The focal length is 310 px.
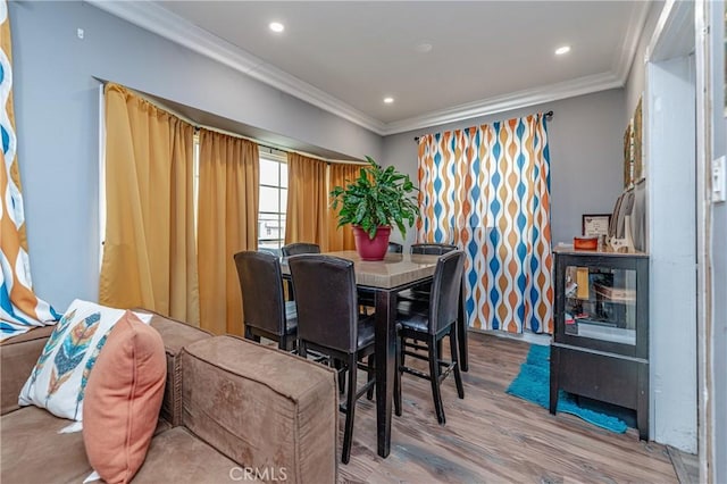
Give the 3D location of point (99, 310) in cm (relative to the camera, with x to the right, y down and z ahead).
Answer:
(-111, 29, 131)

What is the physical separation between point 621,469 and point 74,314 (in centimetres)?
266

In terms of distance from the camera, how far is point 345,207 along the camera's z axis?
7.43 ft

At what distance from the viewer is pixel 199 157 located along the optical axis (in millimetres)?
2727

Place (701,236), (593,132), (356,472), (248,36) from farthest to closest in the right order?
(593,132) → (248,36) → (356,472) → (701,236)

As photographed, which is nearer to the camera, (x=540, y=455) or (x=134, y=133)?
(x=540, y=455)

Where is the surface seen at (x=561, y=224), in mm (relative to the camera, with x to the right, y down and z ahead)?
(2067, -184, 3252)

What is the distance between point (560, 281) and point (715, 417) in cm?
114

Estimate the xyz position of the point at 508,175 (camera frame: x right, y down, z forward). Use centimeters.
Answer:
(160, -74, 345)

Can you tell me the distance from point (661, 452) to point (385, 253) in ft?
6.42

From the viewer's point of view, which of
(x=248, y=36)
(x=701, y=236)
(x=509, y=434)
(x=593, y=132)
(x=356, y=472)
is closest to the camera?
(x=701, y=236)

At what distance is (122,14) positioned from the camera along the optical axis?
197 centimetres

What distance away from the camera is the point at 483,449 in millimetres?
1697

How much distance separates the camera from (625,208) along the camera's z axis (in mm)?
2473

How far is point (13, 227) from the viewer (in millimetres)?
1519

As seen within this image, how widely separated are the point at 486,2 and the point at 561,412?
269cm

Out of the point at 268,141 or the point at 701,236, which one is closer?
the point at 701,236

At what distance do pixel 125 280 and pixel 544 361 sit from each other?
133 inches

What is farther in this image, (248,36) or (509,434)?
(248,36)

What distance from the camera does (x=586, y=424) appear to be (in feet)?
6.27

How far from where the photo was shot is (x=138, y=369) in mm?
949

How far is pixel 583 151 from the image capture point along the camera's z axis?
3.14 metres

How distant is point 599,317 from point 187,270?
3003 mm
